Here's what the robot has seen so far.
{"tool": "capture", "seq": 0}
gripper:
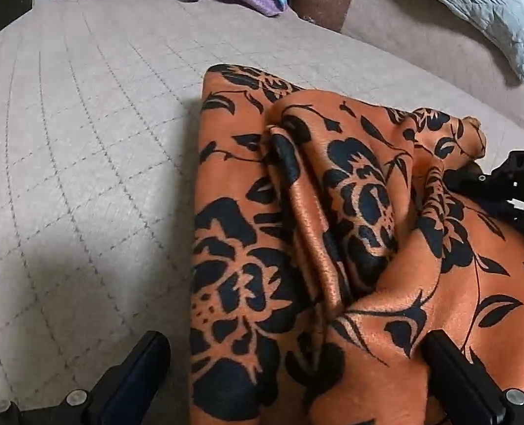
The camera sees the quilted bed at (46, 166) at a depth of 153 millimetres.
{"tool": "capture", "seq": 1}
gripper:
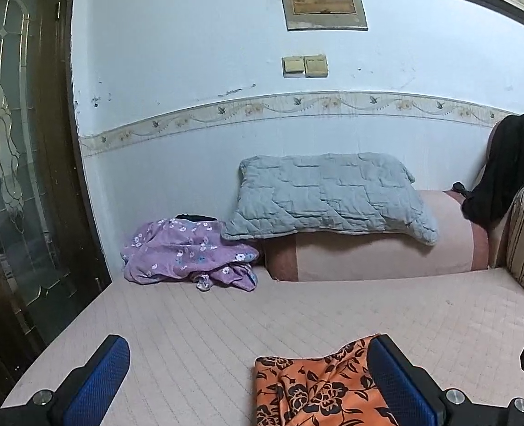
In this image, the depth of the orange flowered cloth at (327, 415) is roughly 314 millimetres.
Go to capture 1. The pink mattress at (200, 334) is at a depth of 558 millimetres.
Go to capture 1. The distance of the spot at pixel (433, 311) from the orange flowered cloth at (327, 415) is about 429 millimetres.
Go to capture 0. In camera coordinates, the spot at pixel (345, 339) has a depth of 72 millimetres.
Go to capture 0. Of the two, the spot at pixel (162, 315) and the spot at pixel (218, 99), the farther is the spot at pixel (218, 99).
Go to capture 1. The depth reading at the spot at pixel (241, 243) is 803 millimetres.
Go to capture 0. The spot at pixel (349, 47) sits 392 millimetres from the camera.
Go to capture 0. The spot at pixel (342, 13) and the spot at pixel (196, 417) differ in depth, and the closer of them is the spot at pixel (196, 417).
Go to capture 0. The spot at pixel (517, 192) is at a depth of 146 millimetres.
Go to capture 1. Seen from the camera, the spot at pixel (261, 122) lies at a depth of 1044 millimetres.
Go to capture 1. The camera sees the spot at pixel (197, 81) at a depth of 1030 millimetres.
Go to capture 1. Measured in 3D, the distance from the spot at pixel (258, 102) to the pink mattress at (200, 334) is 840 millimetres.
